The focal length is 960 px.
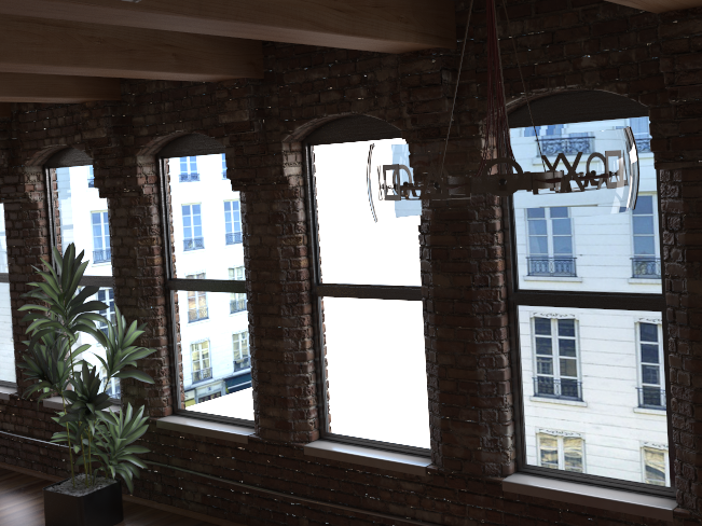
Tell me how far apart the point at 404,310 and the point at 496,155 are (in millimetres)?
3517

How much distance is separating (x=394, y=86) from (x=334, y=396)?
2.12 m

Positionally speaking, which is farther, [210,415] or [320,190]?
[210,415]

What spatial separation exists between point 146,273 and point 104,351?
1.03 metres

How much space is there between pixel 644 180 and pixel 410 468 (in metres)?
2.22

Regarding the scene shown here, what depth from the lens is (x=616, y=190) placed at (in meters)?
2.63

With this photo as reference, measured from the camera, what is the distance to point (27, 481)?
26.9ft

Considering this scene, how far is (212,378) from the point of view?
712 centimetres

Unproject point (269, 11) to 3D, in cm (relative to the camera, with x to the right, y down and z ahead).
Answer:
(-35, -109, 408)

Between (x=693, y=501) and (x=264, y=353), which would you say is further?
(x=264, y=353)

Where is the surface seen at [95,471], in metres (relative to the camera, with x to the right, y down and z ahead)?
(-1.86, 1.52, 6.99)

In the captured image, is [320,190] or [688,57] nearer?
[688,57]

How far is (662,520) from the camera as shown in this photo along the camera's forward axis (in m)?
4.97

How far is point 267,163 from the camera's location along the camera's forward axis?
626 cm

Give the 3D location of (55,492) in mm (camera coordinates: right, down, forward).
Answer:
(-2126, 1645, 6901)

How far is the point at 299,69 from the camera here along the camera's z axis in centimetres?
601

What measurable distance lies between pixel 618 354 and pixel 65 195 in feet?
16.1

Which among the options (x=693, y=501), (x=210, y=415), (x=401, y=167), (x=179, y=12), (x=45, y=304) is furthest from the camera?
(x=45, y=304)

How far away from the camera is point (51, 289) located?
21.5ft

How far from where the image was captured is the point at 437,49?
17.0 ft

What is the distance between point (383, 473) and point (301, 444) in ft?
2.23

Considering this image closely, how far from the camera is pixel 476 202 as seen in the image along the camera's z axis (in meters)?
2.55

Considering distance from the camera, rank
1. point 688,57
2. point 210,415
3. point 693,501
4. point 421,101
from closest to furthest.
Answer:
point 688,57 < point 693,501 < point 421,101 < point 210,415
